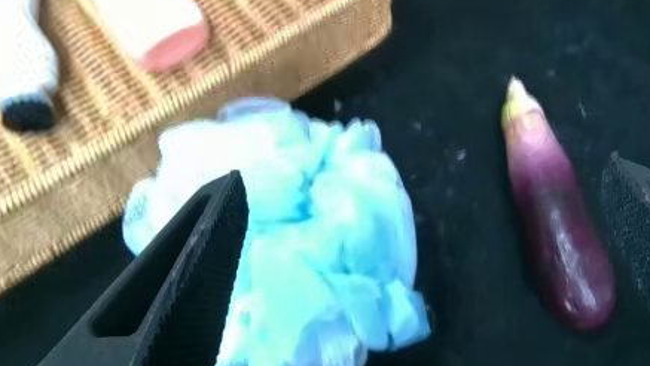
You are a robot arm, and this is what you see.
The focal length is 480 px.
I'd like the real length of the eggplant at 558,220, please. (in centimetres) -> Approx. 17.2 centimetres.
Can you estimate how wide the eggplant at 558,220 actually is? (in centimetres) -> Approx. 3.9 centimetres.
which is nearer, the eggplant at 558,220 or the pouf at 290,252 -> The pouf.
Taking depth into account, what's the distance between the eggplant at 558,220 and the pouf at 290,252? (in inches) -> Approx. 6.5 inches.
